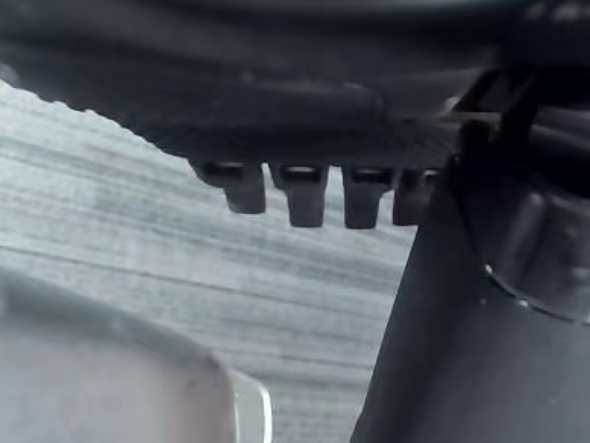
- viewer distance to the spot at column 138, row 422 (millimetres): 127
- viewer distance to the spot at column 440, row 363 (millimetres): 43
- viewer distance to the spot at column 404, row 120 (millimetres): 67
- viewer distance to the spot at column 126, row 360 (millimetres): 131
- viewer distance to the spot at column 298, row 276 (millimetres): 540
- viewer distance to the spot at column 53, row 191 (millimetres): 485
